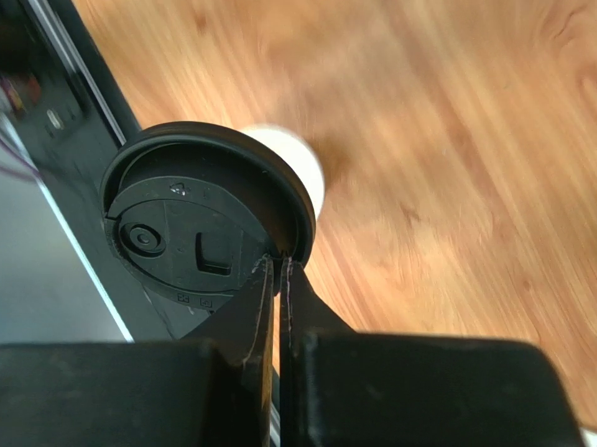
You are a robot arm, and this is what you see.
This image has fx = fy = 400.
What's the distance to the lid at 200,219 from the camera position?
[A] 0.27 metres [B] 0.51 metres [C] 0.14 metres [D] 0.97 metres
[C] 0.14 metres

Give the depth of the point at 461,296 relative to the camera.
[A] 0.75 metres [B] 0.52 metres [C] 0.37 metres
[C] 0.37 metres

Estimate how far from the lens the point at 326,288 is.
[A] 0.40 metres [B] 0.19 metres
[A] 0.40 metres

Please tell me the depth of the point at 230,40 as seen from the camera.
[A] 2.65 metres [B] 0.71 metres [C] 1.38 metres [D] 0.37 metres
[D] 0.37 metres

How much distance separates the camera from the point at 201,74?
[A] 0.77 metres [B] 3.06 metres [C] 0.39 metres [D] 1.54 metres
[C] 0.39 metres

